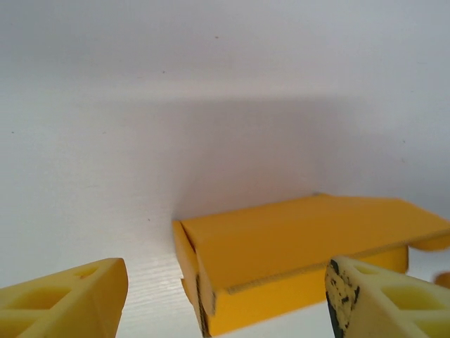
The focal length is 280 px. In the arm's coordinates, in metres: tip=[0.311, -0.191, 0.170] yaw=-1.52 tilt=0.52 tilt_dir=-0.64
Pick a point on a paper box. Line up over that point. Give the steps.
Paper box: at (302, 246)
Spot straight below the gripper: (167, 198)
Gap right in the image ~ 0.067 m
Gap up in the image ~ -0.017 m
Image right, in the arm's axes = (cos(yaw), sin(yaw)) = (cos(-1.52), sin(-1.52)) = (0.051, -0.999)
Image up, in the arm's axes = (-sin(yaw), cos(yaw)) = (0.999, 0.051)
Move = gap right * image right + gap up * image up = 0.067 * (0.051, -0.999) + (-0.017) * (0.999, 0.051) = (-0.014, -0.068) m
Target = tip + move = (0.311, -0.191) + (-0.014, -0.068) = (0.297, -0.259) m
Length of the move = sqrt((-0.014)**2 + (-0.068)**2) = 0.069 m
Lined up before moving (within 0.02 m)? 0.069 >= 0.02, so no
